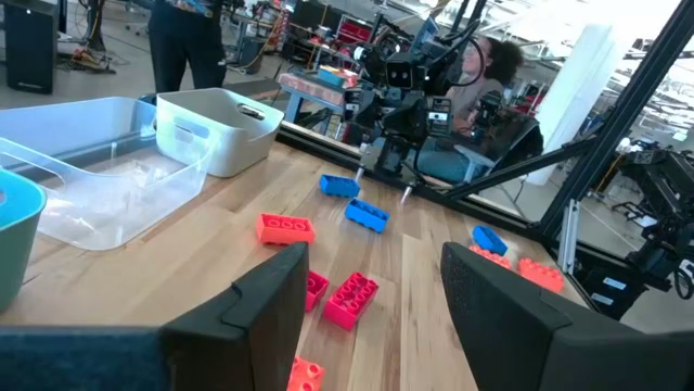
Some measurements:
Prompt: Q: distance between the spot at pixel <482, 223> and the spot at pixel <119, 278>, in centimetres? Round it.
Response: 64 cm

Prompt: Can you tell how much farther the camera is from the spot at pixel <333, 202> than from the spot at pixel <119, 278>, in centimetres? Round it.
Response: 28 cm

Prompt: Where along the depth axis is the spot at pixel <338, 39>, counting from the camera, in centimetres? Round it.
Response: 364 cm

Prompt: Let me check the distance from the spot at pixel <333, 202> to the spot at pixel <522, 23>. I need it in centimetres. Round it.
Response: 426 cm

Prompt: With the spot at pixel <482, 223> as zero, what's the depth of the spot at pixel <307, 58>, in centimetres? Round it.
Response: 307 cm

